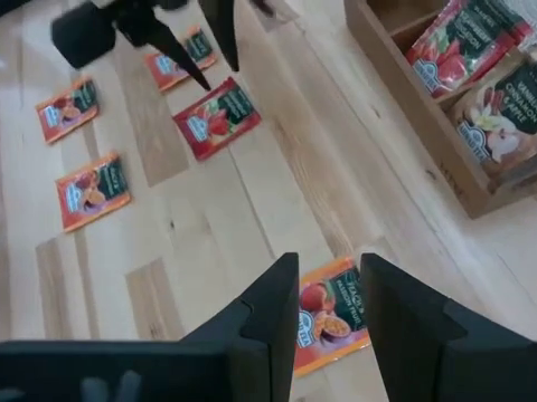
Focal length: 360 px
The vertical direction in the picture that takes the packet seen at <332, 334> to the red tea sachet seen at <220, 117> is up.
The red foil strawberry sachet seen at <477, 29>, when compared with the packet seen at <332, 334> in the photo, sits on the right.
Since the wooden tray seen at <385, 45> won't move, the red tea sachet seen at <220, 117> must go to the right in the image to meet it.
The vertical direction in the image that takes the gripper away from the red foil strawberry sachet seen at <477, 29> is down.
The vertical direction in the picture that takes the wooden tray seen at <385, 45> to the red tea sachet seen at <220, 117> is down.
